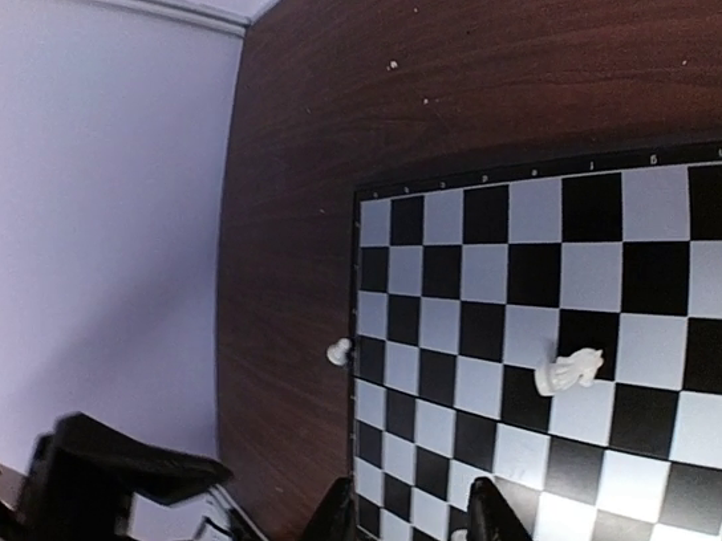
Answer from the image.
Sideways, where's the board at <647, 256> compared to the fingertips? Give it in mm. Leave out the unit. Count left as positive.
-102

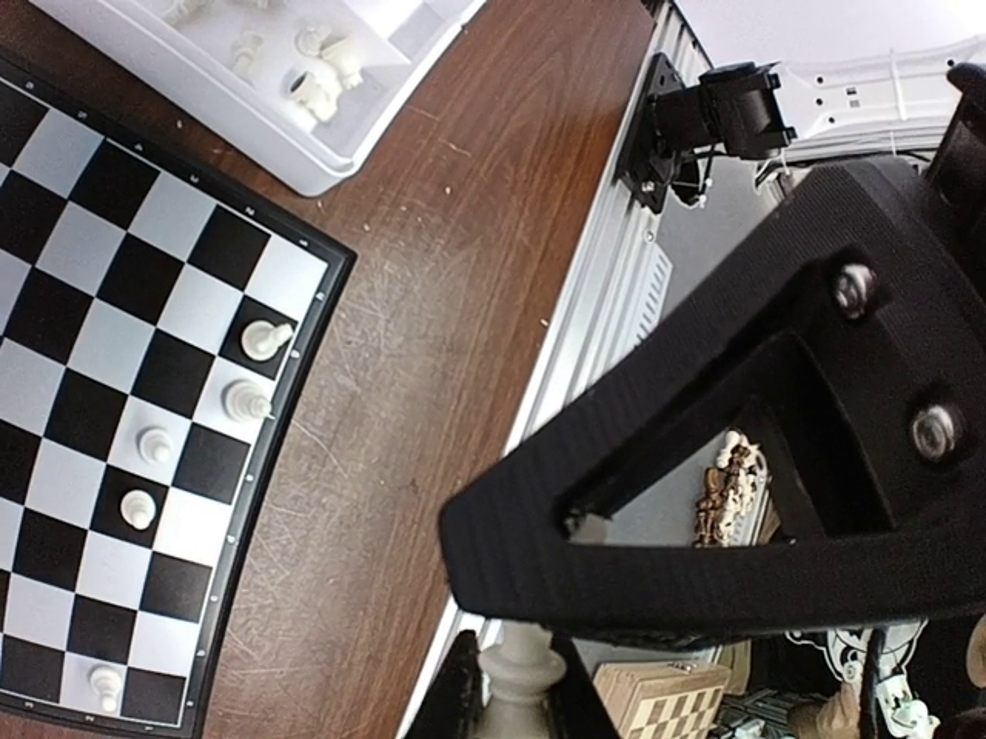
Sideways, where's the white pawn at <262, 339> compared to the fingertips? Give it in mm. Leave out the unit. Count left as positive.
115

